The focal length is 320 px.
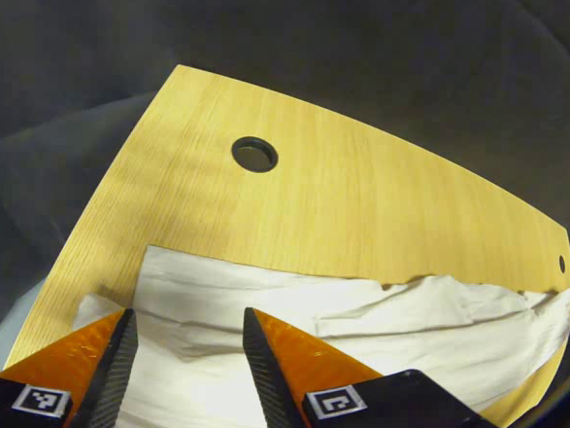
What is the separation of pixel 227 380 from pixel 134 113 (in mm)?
416

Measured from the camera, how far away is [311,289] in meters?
0.280

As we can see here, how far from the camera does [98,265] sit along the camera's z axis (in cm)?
21.9

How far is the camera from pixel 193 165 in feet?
1.033

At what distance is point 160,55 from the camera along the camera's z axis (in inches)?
13.86

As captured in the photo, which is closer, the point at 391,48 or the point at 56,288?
the point at 56,288

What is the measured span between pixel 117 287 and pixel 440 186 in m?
0.485

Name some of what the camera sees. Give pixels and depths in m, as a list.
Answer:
- table (346, 205): 0.366 m
- trousers (346, 322): 0.276 m

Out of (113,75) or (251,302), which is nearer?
(251,302)

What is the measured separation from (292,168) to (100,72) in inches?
11.25

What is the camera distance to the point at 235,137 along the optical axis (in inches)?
14.23

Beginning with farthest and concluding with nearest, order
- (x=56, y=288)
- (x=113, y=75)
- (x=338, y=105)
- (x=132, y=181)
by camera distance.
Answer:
(x=338, y=105) → (x=113, y=75) → (x=132, y=181) → (x=56, y=288)

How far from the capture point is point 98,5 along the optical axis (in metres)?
0.224

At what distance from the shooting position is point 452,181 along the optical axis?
1.638 ft

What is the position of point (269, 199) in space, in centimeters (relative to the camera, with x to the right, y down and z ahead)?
(-1.6, -1.7, 32.8)

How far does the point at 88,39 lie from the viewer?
256 mm

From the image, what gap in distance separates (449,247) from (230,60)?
0.428 m

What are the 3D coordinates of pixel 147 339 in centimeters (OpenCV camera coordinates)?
(-9.3, 10.9, 19.7)
